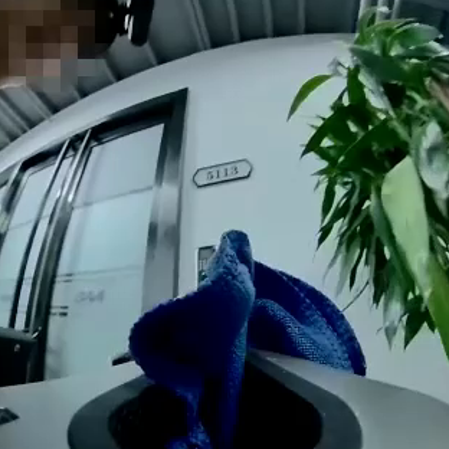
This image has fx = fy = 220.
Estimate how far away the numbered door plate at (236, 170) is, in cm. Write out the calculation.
Physical size ~ 26.4 cm
Opposite edges: (192, 179), (250, 167)
Apparent size = sqrt((250 - 192)**2 + (179 - 167)**2) = 59 px
Depth = focal length * physical size / apparent size = 220 * 26.4 / 59 = 98.4 cm
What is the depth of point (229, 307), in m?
0.077
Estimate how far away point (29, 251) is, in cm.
111.4
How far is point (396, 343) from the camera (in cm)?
52.1
